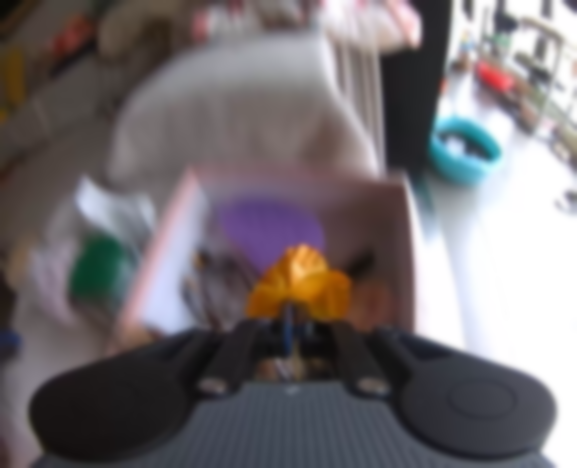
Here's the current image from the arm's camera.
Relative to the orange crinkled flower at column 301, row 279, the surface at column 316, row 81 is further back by 0.072 m.
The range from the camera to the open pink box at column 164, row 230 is 0.212 m.
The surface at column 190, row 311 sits 0.242 m from the camera.
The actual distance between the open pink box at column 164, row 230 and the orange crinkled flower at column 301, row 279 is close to 0.136 m.
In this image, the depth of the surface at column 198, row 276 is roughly 0.259 m.
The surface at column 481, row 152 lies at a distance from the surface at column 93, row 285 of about 1.408 m.
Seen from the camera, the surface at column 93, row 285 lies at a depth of 0.175 m.
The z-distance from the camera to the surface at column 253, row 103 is 0.229 m.
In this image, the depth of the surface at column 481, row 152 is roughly 0.983 m.
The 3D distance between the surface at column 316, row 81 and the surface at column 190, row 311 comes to 0.249 m.
